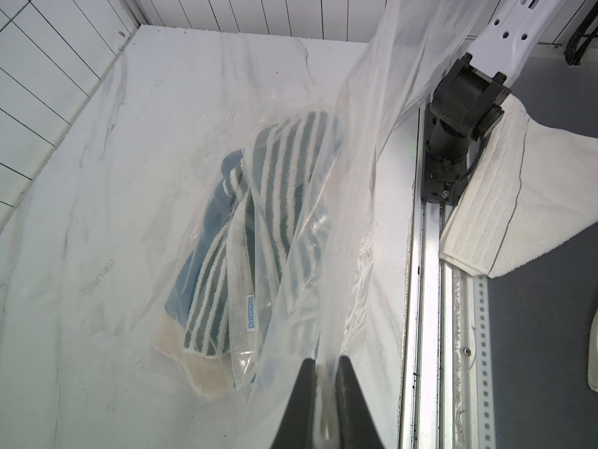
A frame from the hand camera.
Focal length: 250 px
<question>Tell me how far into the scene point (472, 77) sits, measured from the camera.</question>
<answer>Estimated at 0.29 m.</answer>
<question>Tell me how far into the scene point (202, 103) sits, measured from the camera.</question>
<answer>Estimated at 0.52 m.</answer>
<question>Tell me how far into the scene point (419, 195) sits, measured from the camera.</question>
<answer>Estimated at 0.40 m.</answer>
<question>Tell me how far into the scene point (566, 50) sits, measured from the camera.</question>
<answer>Estimated at 0.46 m.</answer>
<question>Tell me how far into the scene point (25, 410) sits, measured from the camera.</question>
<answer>Estimated at 0.35 m.</answer>
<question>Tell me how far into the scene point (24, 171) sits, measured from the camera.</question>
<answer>Estimated at 0.51 m.</answer>
